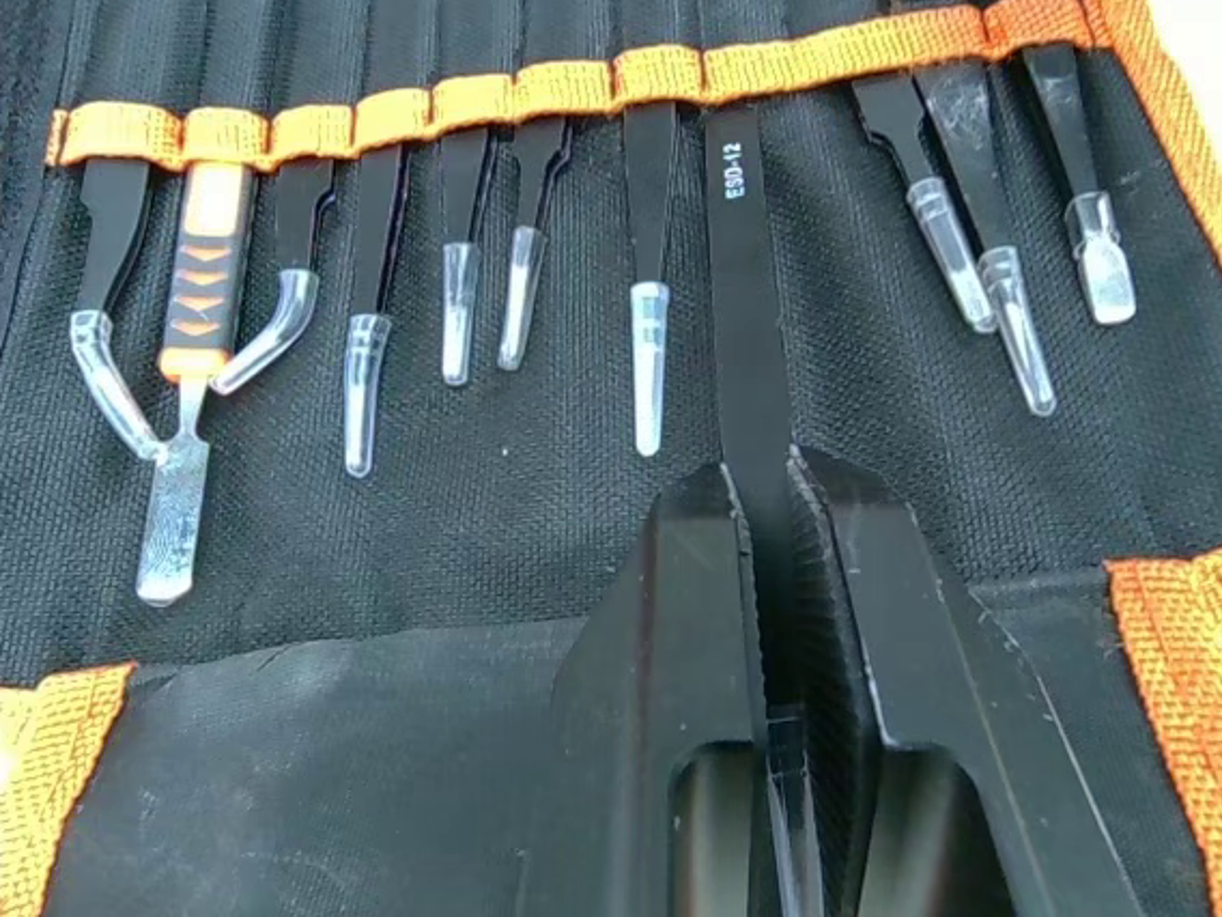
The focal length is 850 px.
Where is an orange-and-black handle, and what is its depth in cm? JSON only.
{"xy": [218, 194], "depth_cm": 14.3}
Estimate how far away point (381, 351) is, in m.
0.13
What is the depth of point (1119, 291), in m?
0.12
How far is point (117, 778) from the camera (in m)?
0.10
